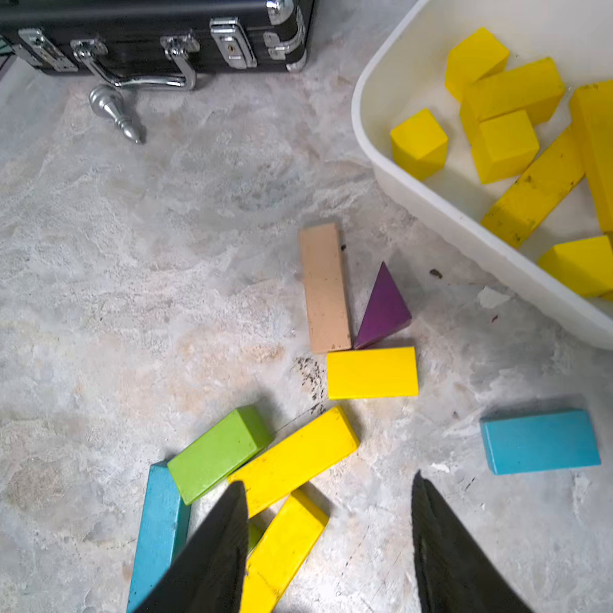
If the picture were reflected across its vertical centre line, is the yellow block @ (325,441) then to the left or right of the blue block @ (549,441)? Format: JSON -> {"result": "right"}
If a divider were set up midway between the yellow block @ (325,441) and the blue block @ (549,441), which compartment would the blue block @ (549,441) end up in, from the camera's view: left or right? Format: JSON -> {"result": "right"}
